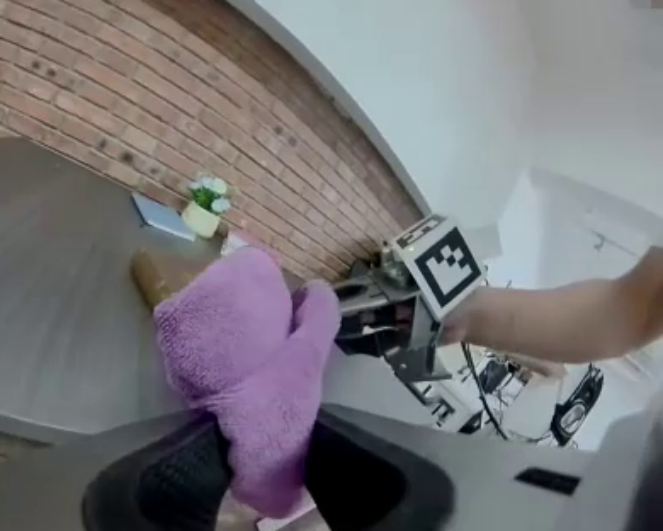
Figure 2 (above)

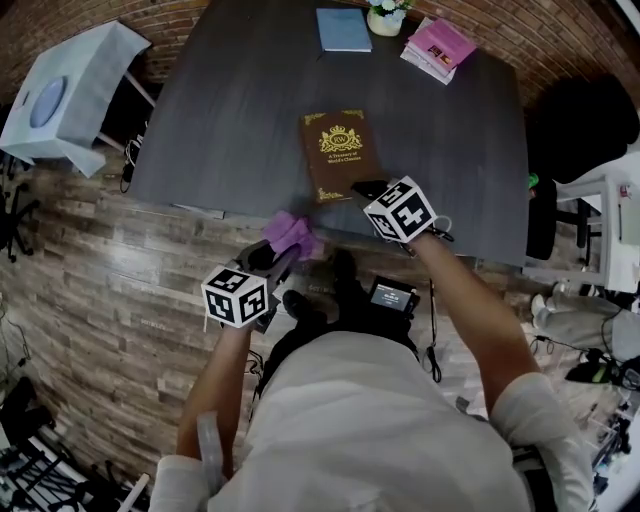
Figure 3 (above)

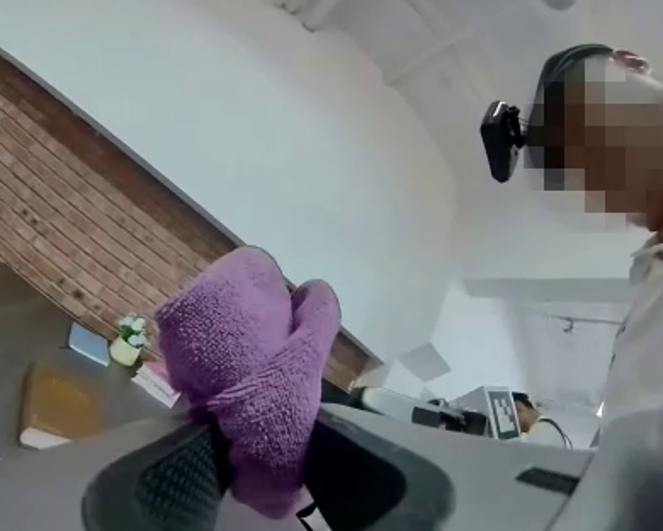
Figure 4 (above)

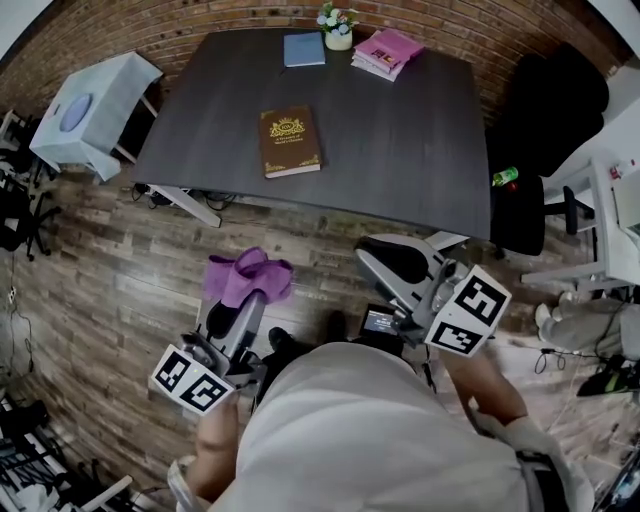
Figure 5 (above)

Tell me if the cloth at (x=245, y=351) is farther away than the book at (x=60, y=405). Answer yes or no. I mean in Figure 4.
No

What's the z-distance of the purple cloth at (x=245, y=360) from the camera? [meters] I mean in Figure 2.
From the lens, the purple cloth at (x=245, y=360) is about 0.073 m away.

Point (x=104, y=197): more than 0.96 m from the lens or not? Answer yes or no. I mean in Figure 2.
No

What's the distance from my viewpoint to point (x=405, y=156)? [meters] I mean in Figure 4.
The estimated depth of point (x=405, y=156) from the camera is 1.783 m.

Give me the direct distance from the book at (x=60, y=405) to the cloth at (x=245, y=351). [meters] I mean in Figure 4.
The estimated distance from the cloth at (x=245, y=351) to the book at (x=60, y=405) is 0.495 m.

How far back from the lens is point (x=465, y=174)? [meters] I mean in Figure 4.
Point (x=465, y=174) is at a depth of 2.236 m.

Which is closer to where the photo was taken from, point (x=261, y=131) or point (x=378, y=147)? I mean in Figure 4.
Looking at point (x=261, y=131) and point (x=378, y=147), the camera sits closer to point (x=261, y=131).

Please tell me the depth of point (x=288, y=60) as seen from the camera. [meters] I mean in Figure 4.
The distance between the lens and point (x=288, y=60) is 1.231 m.

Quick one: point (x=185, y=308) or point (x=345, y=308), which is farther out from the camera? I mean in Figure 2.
Of point (x=345, y=308) and point (x=185, y=308), the camera is farther from point (x=345, y=308).

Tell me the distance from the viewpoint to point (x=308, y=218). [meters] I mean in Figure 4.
The range from the camera to point (x=308, y=218) is 1.234 m.

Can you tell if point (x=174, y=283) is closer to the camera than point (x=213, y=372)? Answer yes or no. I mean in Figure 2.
No

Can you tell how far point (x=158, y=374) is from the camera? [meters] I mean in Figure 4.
Point (x=158, y=374) sits 0.692 m from the camera.

